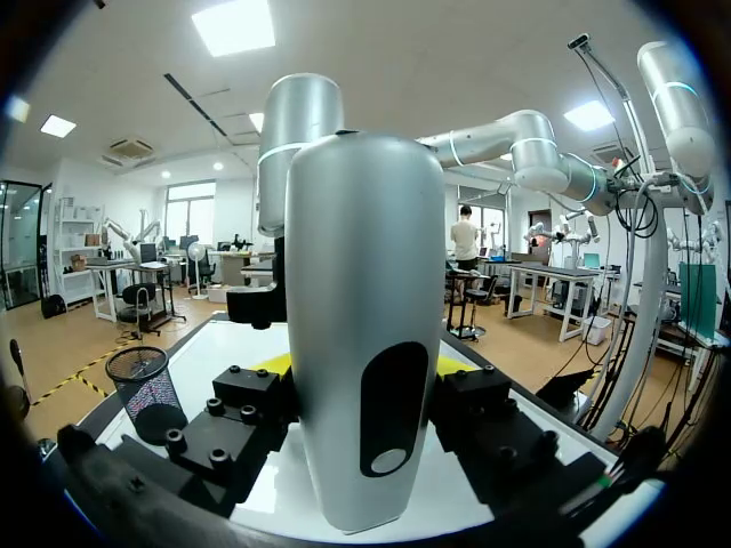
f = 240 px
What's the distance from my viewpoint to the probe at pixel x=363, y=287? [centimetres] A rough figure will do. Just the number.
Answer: 7
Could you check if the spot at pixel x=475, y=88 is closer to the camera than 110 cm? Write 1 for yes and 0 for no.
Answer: 0
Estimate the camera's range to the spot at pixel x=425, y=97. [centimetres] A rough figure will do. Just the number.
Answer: 218
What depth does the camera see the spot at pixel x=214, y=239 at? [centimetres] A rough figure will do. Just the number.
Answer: 479
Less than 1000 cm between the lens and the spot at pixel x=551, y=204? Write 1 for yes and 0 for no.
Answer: 1
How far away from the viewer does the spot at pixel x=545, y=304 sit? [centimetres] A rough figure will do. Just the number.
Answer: 308
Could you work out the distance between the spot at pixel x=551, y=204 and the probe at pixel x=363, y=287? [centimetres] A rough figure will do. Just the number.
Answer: 661
